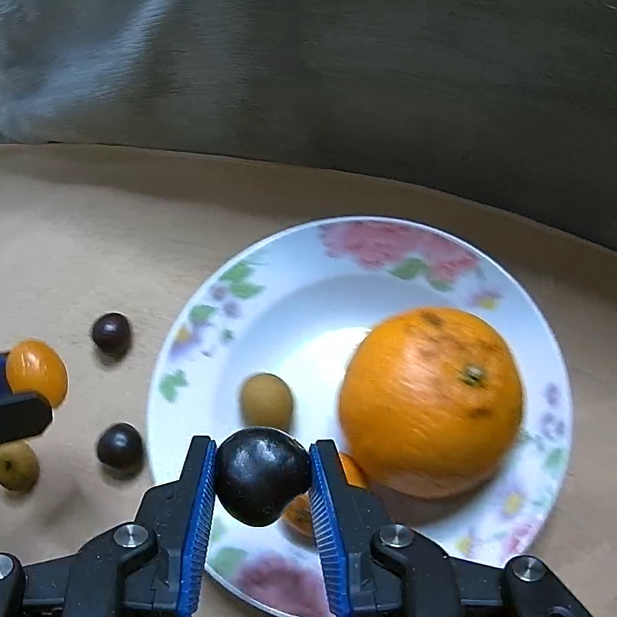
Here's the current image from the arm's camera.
Operator: Which side of the large orange near [431, 400] is the midpoint between the large orange near [431, 400] and the dark plum-like fruit near [263, 476], left or right?
a) left
b) right
Robot: a
Operator: If the large orange near [431, 400] and the dark plum-like fruit near [263, 476] got mixed up and traded places, where would the large orange near [431, 400] sit relative to the dark plum-like fruit near [263, 476] afterward, left or right?
a) right
b) left
Robot: b
